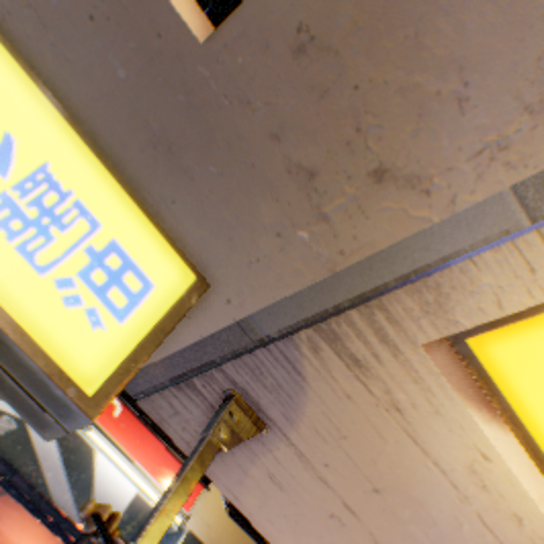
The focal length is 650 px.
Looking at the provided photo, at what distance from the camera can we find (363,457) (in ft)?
10.3

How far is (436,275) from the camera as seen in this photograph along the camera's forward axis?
242 centimetres

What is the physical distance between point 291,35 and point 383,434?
175 cm

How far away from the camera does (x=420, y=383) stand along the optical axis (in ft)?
8.95

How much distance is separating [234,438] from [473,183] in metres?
1.69

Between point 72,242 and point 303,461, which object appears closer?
point 72,242

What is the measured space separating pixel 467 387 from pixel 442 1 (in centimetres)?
151

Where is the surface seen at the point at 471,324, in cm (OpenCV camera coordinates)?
(74, 21, 247)

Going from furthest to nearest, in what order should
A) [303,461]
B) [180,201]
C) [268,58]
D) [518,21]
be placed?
[303,461], [180,201], [268,58], [518,21]

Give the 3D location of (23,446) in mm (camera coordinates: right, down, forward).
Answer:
(-4139, 2944, 10462)

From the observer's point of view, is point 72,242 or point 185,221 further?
point 185,221

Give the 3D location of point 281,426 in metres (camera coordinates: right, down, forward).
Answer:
(0.04, 0.81, 3.28)

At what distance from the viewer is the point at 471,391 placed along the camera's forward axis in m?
2.77

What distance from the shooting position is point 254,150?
2.47 meters

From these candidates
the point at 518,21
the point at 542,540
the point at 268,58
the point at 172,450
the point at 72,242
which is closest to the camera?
the point at 518,21

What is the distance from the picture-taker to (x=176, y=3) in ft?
7.65

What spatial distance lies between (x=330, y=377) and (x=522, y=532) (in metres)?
1.19

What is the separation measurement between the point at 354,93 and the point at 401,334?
955 mm

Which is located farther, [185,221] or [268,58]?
[185,221]

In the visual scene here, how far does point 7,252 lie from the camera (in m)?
2.32

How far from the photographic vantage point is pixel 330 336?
2.80 meters

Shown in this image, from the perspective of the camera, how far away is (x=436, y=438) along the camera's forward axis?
2860 mm

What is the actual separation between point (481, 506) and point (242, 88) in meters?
2.13
